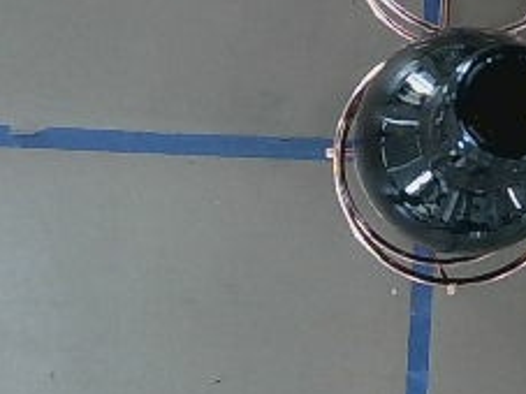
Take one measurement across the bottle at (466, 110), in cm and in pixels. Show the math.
Actual span ≈ 6.7 cm
Opposite edges: (466, 31), (466, 251)
Span in pixels = 251 - 31 = 220 px
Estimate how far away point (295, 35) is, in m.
0.485
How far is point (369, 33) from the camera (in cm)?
48.6
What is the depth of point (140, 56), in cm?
48.4
